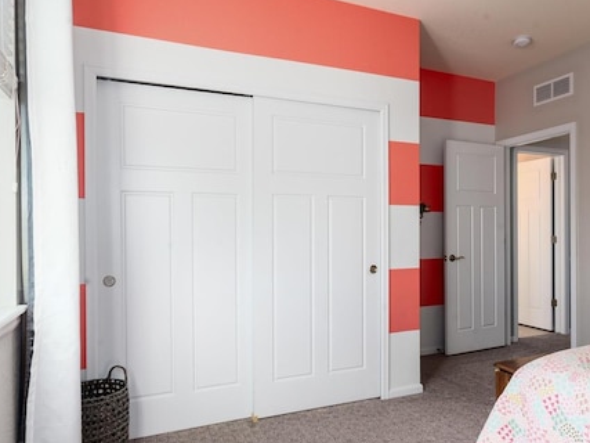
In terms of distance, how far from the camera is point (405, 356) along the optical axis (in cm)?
294

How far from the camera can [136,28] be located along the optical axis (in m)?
2.46

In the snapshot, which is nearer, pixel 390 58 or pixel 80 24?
pixel 80 24

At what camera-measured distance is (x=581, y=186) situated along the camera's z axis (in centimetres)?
330

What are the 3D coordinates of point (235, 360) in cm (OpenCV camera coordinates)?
(-35, 85, 263)

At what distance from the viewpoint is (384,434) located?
235 centimetres

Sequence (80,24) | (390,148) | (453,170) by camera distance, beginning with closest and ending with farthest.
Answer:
(80,24)
(390,148)
(453,170)

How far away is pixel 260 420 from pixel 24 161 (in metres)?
1.86

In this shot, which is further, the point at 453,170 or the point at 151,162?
the point at 453,170

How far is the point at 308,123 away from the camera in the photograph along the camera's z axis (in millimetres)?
2780

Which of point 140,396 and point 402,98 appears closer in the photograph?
point 140,396

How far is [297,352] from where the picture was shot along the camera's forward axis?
273cm

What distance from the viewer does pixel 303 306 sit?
2.75 metres

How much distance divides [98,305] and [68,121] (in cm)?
104

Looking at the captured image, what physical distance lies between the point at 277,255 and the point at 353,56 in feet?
4.65

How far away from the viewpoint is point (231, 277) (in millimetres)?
2638

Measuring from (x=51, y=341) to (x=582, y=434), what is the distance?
187 cm

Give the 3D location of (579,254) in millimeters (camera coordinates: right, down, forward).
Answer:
(2335, 266, 3312)

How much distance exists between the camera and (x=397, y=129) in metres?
2.95

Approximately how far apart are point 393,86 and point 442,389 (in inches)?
85.9

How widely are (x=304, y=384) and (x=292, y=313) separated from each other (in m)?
0.47

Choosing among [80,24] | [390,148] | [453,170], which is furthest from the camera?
[453,170]

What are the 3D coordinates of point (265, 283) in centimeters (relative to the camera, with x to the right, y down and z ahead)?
(-17, 38, 267)
